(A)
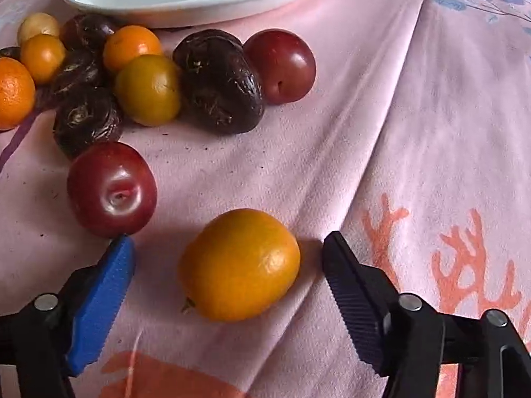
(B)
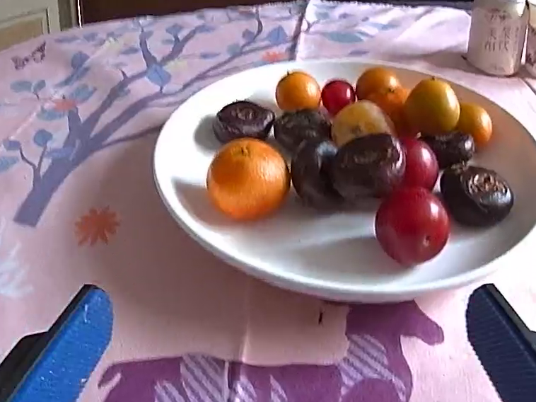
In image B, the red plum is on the right.
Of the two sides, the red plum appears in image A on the left.
